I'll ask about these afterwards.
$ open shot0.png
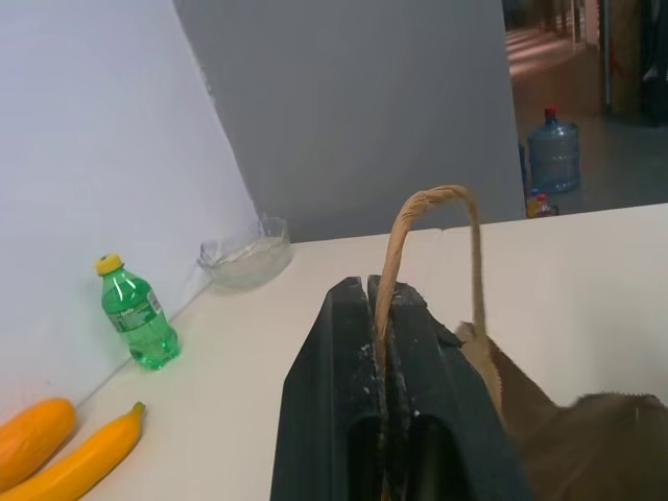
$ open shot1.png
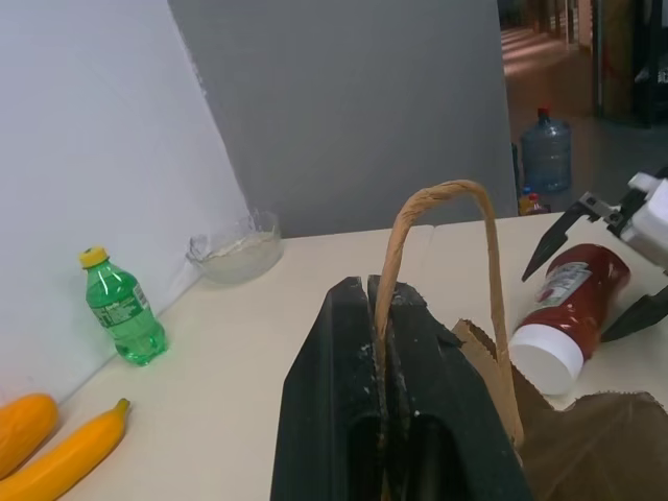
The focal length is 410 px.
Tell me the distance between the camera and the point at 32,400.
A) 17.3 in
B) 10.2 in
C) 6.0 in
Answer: A
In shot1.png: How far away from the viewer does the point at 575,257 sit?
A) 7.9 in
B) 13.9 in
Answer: B
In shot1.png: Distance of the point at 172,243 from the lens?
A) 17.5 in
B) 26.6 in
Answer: B
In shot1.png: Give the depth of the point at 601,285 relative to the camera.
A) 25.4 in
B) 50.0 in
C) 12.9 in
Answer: C
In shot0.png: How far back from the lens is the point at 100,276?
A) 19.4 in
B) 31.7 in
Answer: A
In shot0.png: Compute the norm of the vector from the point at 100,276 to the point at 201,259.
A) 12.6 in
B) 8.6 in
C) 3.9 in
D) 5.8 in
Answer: B
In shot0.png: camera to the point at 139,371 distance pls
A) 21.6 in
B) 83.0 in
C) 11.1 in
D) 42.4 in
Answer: A
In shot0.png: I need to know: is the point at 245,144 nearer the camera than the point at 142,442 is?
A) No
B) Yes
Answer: A
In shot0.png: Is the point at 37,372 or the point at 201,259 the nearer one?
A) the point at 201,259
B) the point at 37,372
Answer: B
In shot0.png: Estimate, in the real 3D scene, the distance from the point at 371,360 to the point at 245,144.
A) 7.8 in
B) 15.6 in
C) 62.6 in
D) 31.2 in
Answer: D
